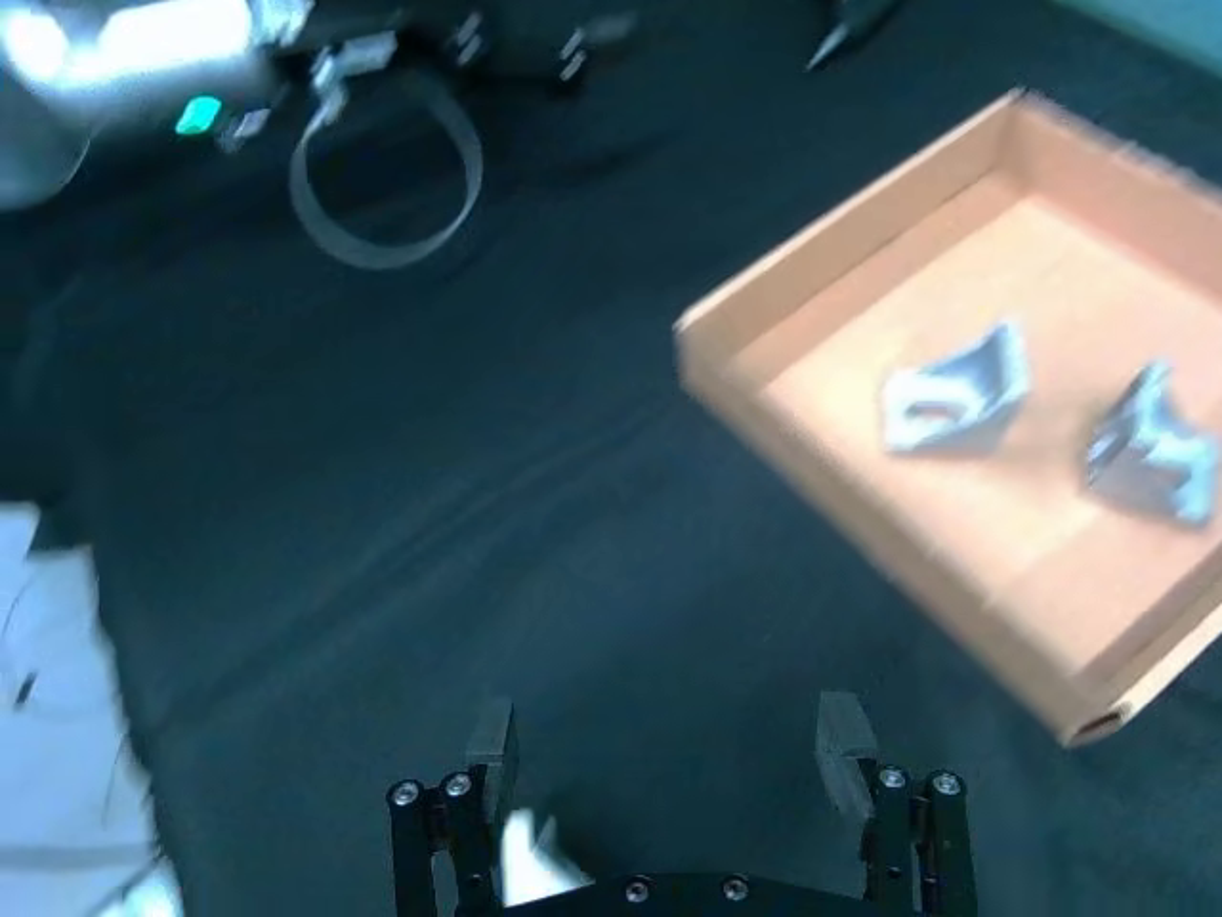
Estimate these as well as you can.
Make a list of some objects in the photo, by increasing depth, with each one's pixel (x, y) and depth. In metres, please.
1. silver metal bracket: [1142, 457], 0.263 m
2. silver metal bracket: [965, 402], 0.309 m
3. cardboard box: [1102, 249], 0.343 m

